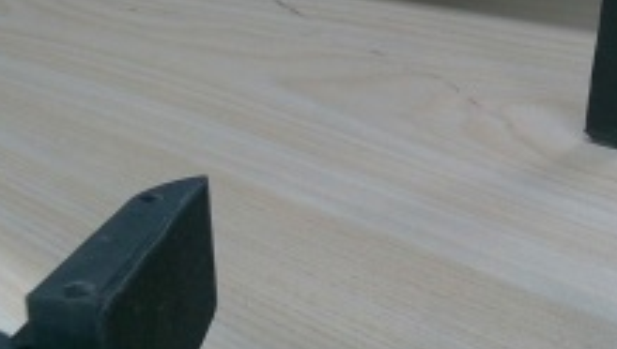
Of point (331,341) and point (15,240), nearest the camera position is point (331,341).
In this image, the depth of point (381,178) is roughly 0.096 m.
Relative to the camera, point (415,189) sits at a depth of 0.093 m.
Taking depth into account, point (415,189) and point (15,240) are 0.063 m apart.
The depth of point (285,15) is 0.147 m.
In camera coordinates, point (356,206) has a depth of 0.092 m.
